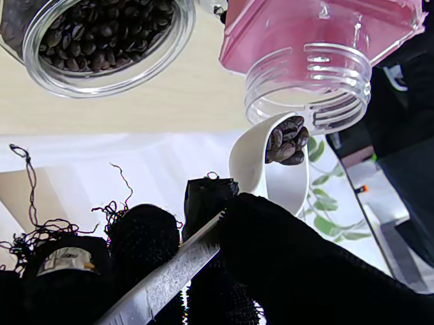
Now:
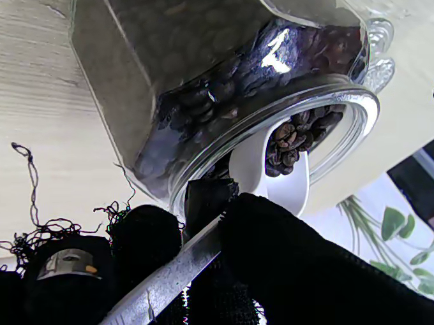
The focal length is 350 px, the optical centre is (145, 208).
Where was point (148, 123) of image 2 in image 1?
out of view
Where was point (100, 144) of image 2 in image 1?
hidden
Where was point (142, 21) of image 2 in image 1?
out of view
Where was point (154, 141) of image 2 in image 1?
[8, 5]
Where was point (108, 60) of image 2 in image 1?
out of view
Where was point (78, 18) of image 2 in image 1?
out of view
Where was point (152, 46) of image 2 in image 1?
out of view
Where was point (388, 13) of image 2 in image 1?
out of view
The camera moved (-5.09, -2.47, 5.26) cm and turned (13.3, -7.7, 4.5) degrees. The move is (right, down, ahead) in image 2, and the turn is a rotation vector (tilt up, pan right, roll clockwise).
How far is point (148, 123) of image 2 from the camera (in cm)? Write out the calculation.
Same point in image 1: out of view, so can't triangulate
Depth by eye: about 13.5 cm
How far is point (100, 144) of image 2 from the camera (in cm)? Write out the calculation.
Same point in image 1: hidden, so can't triangulate
Depth by eye: about 31.9 cm
